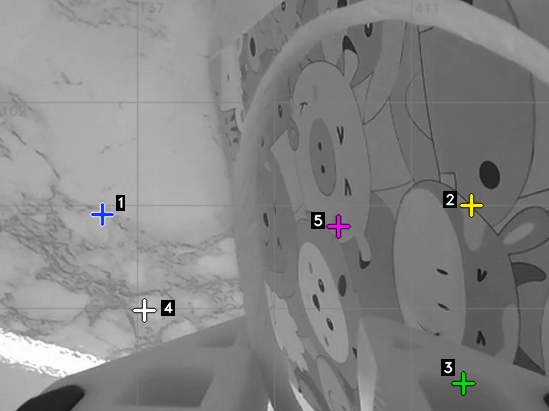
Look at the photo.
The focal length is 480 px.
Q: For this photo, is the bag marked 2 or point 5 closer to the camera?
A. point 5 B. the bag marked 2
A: B
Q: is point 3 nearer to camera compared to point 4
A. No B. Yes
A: B
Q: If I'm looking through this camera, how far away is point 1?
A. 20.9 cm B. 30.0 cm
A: B
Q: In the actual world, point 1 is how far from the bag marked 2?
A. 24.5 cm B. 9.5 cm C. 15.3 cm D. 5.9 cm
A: A
